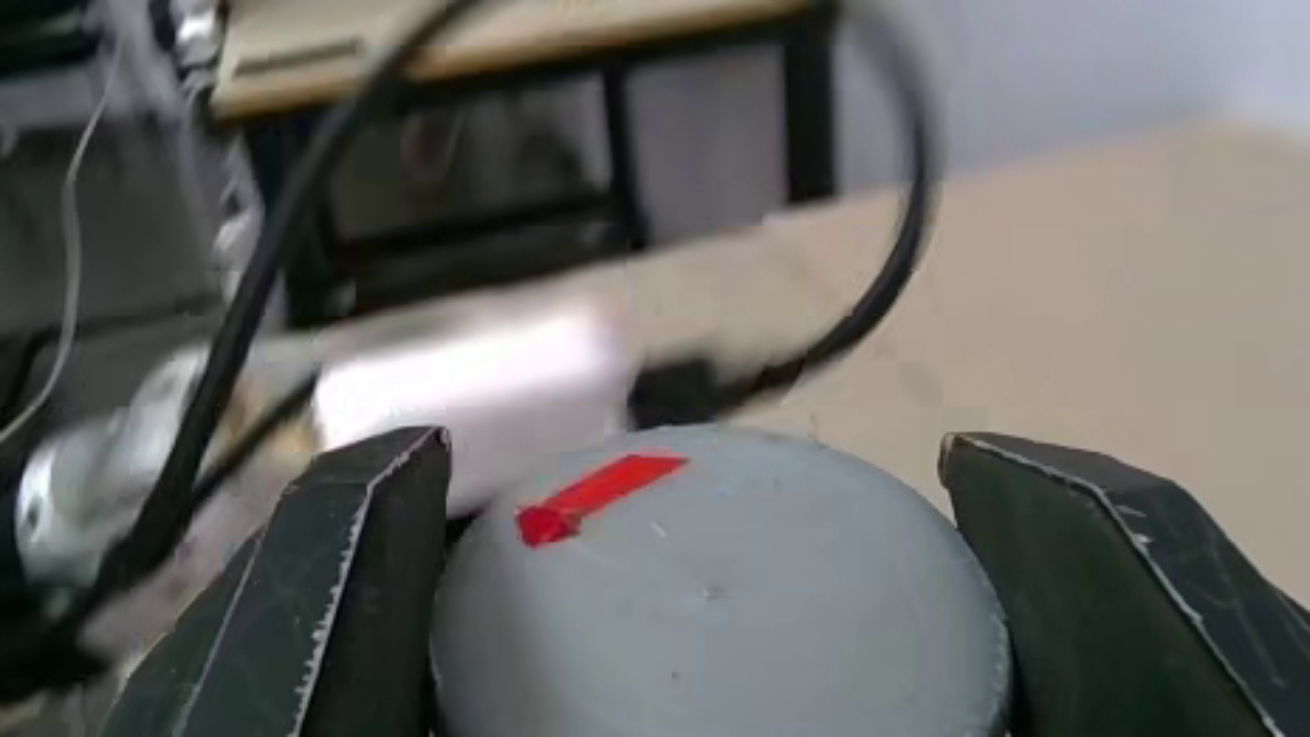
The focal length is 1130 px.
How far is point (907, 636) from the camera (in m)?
0.084
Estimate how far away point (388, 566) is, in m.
0.080
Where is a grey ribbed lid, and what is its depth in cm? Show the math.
Pixel: (724, 701)
Edges: (441, 712), (1006, 657)
Apparent size = √((1006 - 441)² + (712 - 657)²) = 568 px
Real size ≈ 4.2 cm
Distance from the camera = focal length × real size / apparent size = 1130 × 4.2 / 568 = 8.4 cm
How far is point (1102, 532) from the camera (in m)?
0.075
